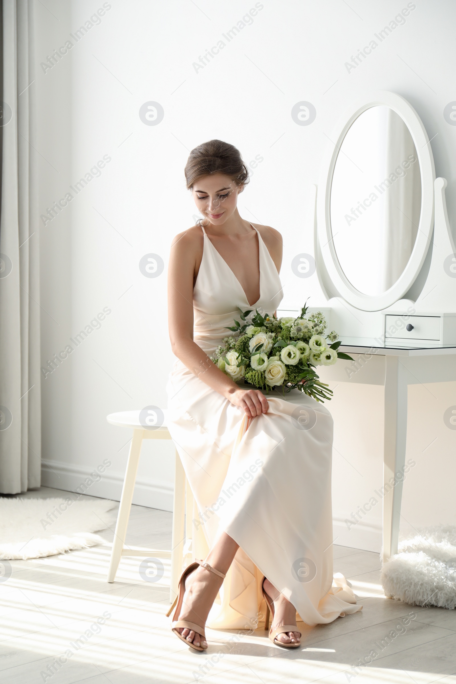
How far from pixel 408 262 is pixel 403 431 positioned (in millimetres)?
793

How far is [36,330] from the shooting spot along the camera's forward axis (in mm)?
4359

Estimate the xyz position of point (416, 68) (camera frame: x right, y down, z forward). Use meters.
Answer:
(0.82, -1.19, 2.99)

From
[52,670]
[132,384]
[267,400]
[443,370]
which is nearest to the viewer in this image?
[52,670]

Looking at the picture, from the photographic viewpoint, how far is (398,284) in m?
3.01

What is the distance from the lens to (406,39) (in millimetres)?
3014

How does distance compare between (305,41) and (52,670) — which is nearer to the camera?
(52,670)

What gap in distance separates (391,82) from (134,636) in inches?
98.2

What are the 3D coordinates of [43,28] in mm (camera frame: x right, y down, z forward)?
(-1203, -2045, 4500)

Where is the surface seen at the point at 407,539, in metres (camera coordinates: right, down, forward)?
(0.77, 0.84, 2.95)

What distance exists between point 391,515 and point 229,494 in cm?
79

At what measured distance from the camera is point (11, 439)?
4203 millimetres

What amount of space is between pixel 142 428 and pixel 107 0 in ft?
9.58

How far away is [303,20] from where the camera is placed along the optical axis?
3.35m

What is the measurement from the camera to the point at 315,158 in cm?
334

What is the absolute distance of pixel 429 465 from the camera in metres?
3.03

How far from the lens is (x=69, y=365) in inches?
175

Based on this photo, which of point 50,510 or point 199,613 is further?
point 50,510

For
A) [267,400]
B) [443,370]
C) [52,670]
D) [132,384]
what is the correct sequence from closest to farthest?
[52,670] < [267,400] < [443,370] < [132,384]

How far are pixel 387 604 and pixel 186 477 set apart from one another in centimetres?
86

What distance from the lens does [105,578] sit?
2752 mm

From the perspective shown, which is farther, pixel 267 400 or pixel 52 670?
pixel 267 400

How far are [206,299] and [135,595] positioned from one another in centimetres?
113
